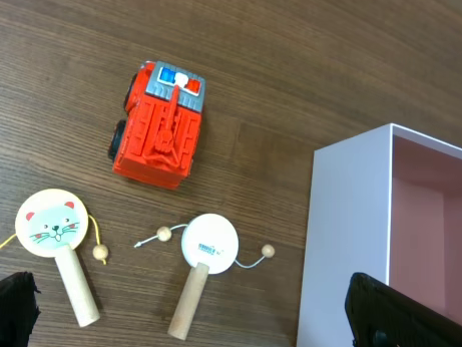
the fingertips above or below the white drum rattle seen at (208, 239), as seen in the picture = Below.
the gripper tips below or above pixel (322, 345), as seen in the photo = Above.
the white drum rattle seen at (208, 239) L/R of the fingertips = Right.
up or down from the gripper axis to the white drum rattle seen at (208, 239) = Down.
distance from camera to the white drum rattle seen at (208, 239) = 27.2 cm.
